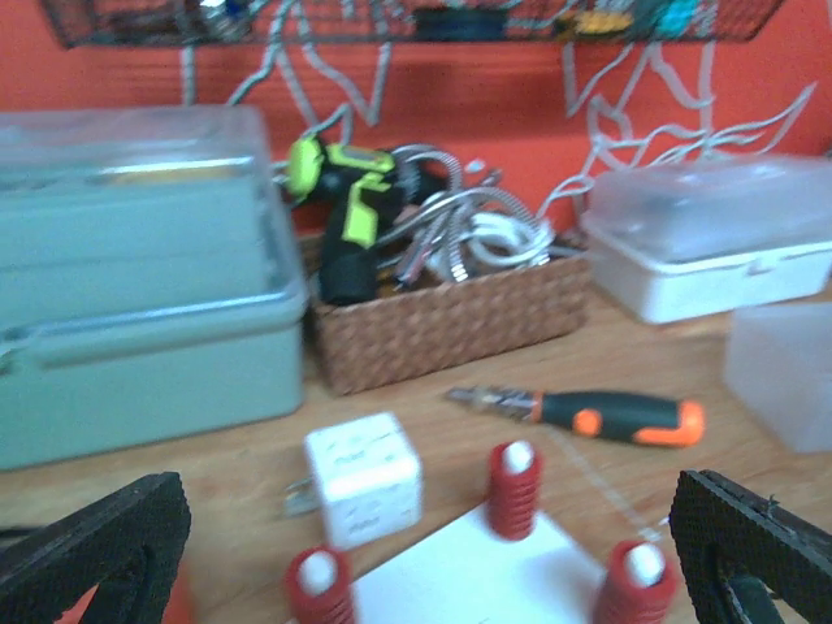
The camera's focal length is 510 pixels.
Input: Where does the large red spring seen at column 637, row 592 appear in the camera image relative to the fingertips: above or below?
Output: Below
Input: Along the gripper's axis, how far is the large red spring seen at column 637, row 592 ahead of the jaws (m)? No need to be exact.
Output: About 0.07 m
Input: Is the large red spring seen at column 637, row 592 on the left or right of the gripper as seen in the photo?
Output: Right
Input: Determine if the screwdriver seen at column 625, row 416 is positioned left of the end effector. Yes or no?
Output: No
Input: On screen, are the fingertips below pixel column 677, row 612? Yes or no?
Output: No
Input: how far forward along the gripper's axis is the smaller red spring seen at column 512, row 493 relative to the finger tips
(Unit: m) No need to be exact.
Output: About 0.14 m
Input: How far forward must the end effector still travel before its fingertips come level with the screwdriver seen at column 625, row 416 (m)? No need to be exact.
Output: About 0.23 m
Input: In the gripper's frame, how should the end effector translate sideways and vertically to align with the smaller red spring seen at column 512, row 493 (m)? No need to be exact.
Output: 0.05 m to the right, 0.13 m down
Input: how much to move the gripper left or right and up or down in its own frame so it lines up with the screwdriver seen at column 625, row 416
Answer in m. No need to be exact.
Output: 0.14 m to the right, 0.15 m down
